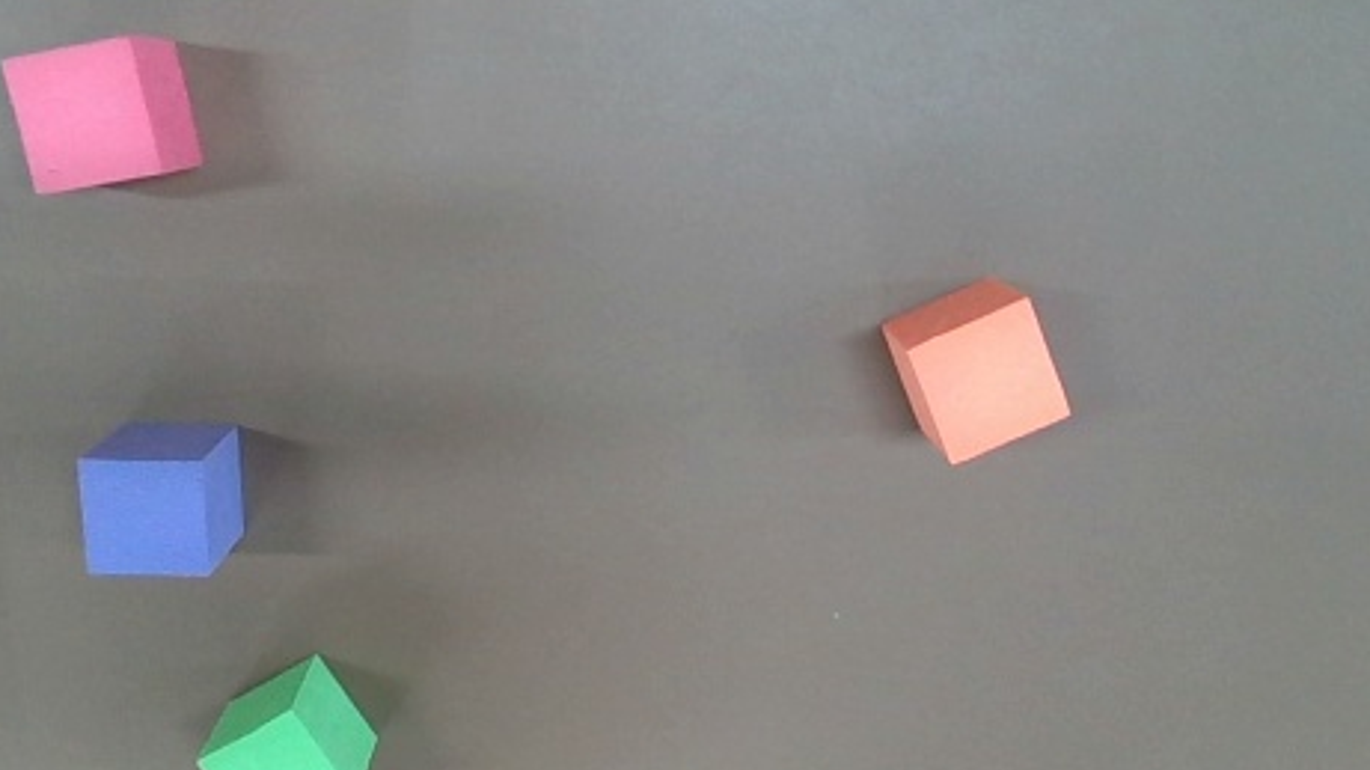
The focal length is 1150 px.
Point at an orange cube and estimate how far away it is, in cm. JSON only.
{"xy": [970, 346], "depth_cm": 52.6}
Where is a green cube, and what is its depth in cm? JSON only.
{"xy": [289, 747], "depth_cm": 57.5}
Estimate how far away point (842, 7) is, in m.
0.545
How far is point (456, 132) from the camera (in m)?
0.560
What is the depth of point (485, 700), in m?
0.639
